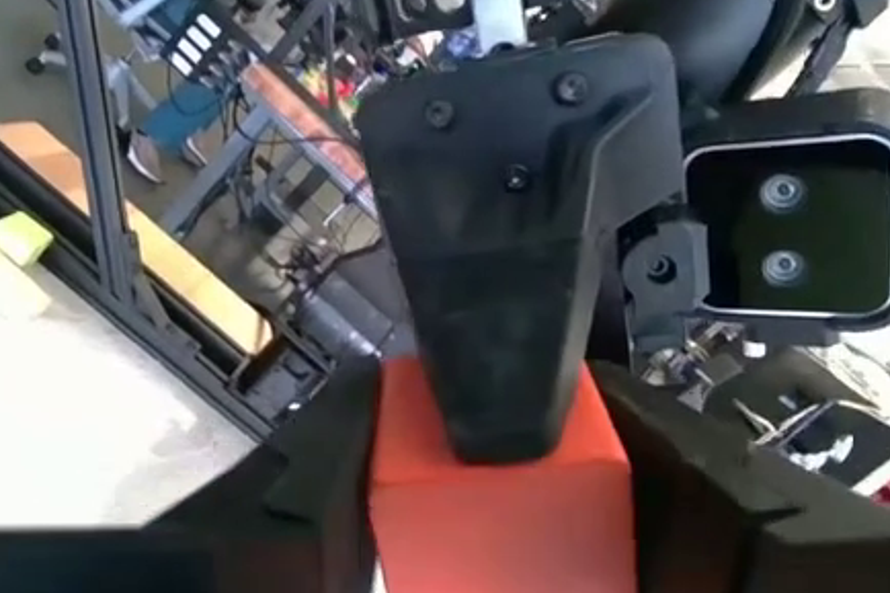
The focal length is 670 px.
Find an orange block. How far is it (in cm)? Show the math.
Location: (503, 538)
Edge pixels: (370, 506), (630, 506)
Size in pixels = 630 - 370 = 260 px
Real size: about 3.1 cm
Depth = focal length * real size / size in pixels = 670 * 3.1 / 260 = 8.0 cm
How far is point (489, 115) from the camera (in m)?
0.12
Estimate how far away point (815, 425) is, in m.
3.52
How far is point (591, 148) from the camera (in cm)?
11.3
